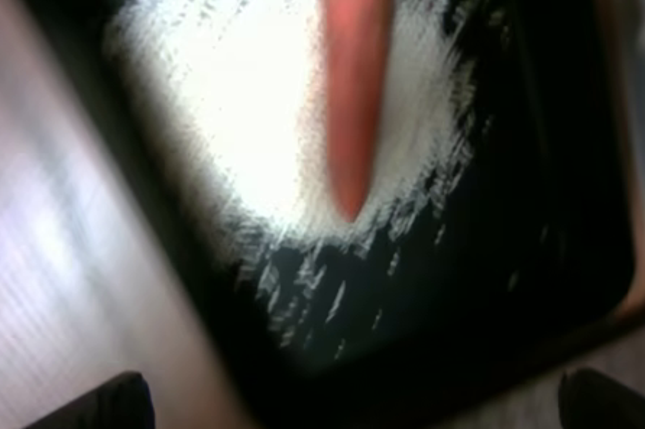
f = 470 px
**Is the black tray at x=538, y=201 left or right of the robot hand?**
right

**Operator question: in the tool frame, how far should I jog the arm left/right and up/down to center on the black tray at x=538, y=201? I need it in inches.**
Right 3.7 inches; down 0.8 inches.

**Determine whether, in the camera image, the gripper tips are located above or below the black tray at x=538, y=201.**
Below.

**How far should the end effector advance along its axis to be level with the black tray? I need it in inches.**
Approximately 5.9 inches.

